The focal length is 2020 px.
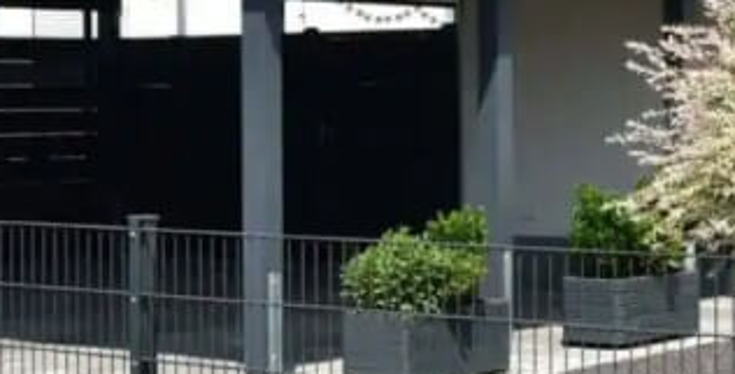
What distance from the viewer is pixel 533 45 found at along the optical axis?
1714 centimetres

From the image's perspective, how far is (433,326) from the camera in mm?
10689

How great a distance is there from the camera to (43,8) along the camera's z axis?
18723mm

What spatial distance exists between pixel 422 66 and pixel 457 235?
7.16 meters

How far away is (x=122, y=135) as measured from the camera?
780 inches

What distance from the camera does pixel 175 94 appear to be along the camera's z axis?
1986cm

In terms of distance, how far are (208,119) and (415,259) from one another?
916 centimetres

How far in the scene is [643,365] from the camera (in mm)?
10957

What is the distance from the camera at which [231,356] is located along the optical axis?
10863mm

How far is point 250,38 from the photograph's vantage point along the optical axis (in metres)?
10.6

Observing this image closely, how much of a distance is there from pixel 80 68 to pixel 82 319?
1099 cm

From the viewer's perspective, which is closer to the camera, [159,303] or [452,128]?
[159,303]

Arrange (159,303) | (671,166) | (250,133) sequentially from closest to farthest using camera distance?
(159,303)
(671,166)
(250,133)

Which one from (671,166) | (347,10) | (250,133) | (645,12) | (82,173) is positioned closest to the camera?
(671,166)

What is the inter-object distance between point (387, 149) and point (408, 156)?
0.73ft

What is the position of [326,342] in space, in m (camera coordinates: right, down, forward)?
(-0.24, 0.90, 11.74)

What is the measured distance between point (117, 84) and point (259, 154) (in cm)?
931

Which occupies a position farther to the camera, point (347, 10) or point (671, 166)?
point (347, 10)

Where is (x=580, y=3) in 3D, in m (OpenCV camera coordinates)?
(1.76, -1.52, 16.84)

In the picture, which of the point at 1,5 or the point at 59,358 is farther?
the point at 1,5

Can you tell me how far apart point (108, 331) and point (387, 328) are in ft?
9.54

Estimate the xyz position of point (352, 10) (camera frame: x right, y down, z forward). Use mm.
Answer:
(-174, -2045, 23339)

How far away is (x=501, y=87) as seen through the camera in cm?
1223
